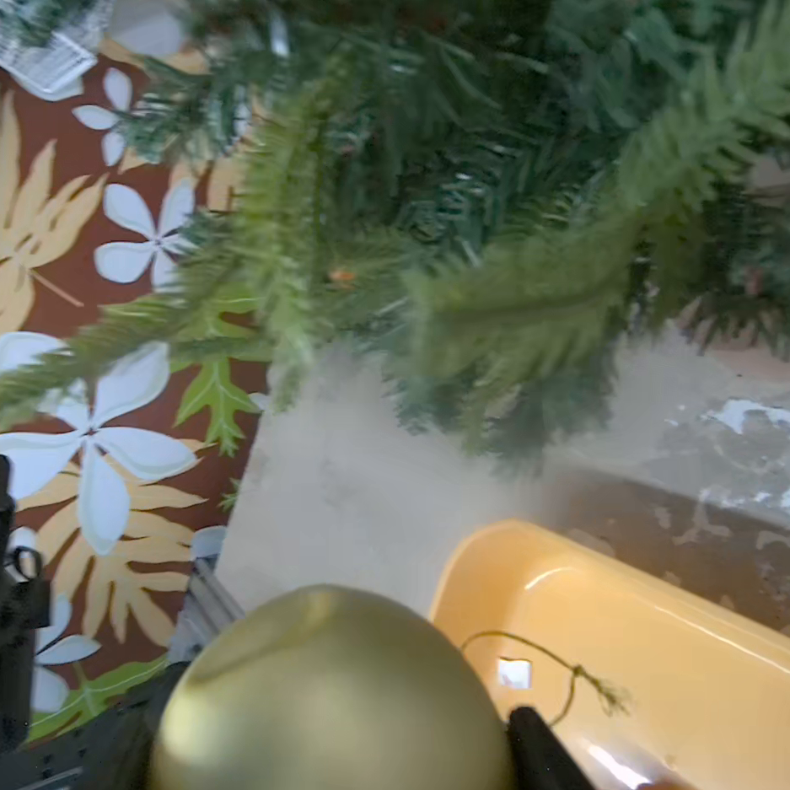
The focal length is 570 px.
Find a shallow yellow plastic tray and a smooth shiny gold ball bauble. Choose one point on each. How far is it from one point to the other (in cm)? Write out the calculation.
Shallow yellow plastic tray: pixel (739, 695), depth ~ 26.8 cm
Smooth shiny gold ball bauble: pixel (329, 779), depth ~ 7.2 cm
Difference across the image ~ 21.1 cm
Depth difference = 26.8 - 7.2 = 19.6 cm
Distance = sqrt(difference across the image**2 + depth difference**2) = sqrt(21.1**2 + 19.6**2) = 28.8 cm
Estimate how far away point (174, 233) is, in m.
0.70
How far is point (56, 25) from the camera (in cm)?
15.8
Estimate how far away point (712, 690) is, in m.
0.28
